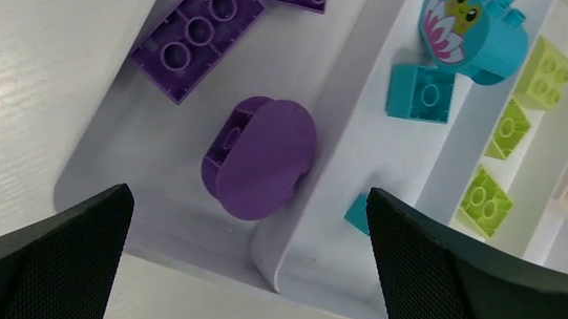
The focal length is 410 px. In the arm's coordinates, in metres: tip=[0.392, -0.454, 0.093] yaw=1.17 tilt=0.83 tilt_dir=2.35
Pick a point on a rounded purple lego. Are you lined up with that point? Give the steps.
Rounded purple lego: at (257, 157)
Where the gripper would land if lowered straight down: (215, 171)
Offset right in the image ≈ 0.019 m
Offset up in the image ≈ 0.006 m
Image right, in the arm's axes = (cos(yaw), sin(yaw)) = (cos(1.17), sin(1.17)) = (0.390, 0.921)
Image up, in the arm's axes = (-sin(yaw), cos(yaw)) = (-0.921, 0.390)
Move = offset right * image right + offset up * image up = 0.019 * (0.390, 0.921) + 0.006 * (-0.921, 0.390) = (0.002, 0.020) m
Goal = tip + move = (0.392, -0.454) + (0.002, 0.020) = (0.394, -0.434) m
Distance to move = sqrt(0.002^2 + 0.020^2) = 0.02010 m
Lined up (within 0.02 m)? 0.02010 >= 0.02, so no
